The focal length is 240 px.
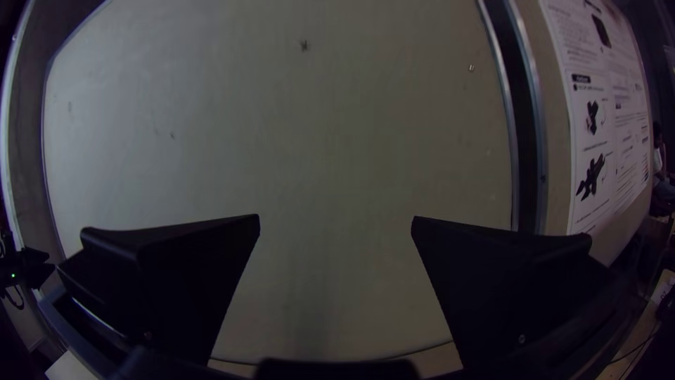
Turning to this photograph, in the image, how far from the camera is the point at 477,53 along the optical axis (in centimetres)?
37.8

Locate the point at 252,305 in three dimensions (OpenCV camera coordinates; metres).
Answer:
(-0.172, 0.298, 0.413)

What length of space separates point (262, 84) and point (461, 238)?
1.289 feet

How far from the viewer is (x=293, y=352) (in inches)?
16.46

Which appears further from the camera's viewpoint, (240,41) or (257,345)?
(257,345)

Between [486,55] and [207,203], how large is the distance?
1.999 ft

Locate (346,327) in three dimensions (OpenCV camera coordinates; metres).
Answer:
(0.022, 0.344, 0.412)

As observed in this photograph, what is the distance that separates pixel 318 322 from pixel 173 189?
1.300 ft

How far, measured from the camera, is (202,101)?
0.390 meters

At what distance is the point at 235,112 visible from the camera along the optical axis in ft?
1.283

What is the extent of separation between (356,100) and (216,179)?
282mm

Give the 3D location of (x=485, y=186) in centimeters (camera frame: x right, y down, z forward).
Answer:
(28.2, 4.8, 39.4)

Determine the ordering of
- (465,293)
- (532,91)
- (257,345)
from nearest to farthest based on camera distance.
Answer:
(465,293)
(532,91)
(257,345)

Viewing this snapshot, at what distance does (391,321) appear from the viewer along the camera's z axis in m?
0.410

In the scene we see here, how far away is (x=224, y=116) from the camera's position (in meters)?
0.392

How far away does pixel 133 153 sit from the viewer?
397mm

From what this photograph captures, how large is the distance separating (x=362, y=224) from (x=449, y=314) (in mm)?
334

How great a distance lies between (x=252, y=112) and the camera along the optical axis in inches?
15.39

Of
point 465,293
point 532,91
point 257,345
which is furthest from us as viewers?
point 257,345

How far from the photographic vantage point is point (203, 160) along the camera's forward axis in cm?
39.7

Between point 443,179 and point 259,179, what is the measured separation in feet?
1.044

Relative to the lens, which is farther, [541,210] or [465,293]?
[541,210]
